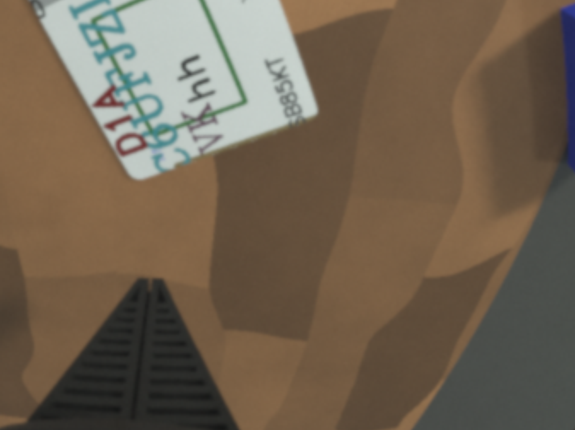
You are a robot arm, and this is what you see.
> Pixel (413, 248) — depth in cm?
approximately 17.3 centimetres
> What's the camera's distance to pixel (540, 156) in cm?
approximately 15.6 centimetres
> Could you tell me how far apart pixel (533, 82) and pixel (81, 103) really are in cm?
approximately 12.6 centimetres
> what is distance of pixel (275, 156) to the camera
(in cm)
approximately 14.2 centimetres
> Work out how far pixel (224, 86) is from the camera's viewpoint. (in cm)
approximately 12.6 centimetres
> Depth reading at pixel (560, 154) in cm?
approximately 15.7 centimetres
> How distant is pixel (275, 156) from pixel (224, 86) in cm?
approximately 2.6 centimetres
